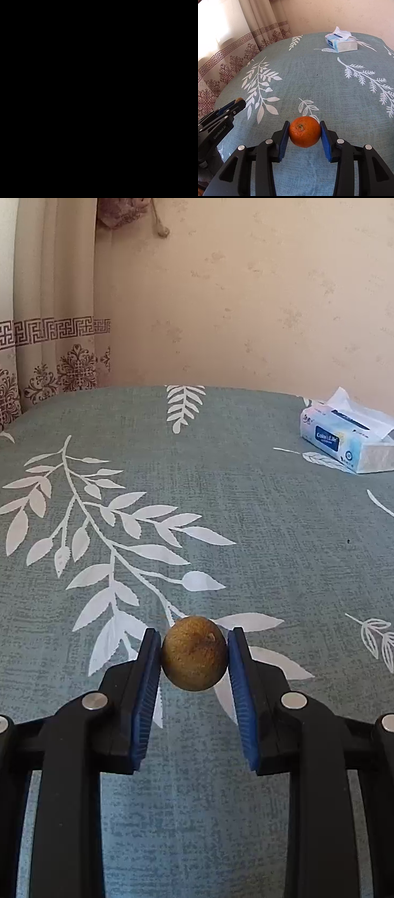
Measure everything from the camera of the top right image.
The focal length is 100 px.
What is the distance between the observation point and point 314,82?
0.231 meters

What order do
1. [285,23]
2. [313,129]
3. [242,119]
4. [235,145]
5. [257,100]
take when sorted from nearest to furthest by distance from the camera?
[313,129]
[235,145]
[242,119]
[257,100]
[285,23]

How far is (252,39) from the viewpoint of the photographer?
50.9 centimetres

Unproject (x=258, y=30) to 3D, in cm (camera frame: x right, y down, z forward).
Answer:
(-28.5, -48.8, 52.3)

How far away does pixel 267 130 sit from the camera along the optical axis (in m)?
0.181

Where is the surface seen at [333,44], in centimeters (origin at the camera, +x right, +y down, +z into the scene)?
(13.7, -20.8, 30.4)

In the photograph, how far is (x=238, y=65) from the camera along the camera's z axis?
533 millimetres

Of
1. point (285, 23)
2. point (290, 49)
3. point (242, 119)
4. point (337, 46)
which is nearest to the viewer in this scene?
point (242, 119)

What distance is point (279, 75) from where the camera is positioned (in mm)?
301

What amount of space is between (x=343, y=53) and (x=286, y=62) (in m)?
0.215

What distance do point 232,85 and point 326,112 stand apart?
39.3 centimetres

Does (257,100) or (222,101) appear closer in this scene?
(257,100)

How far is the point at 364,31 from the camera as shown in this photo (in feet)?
2.208

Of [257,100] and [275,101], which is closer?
[275,101]

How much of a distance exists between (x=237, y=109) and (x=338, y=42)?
35.0 cm

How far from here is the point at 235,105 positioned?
0.153m

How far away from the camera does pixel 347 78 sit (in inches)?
8.14

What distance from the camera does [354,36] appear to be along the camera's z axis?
354 millimetres

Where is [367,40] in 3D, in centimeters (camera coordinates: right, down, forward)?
(35.6, -29.8, 31.2)

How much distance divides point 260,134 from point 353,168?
0.180 meters

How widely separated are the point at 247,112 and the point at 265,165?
0.722 ft

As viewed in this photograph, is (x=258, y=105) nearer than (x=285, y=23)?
Yes

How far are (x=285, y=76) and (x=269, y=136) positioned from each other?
187 mm
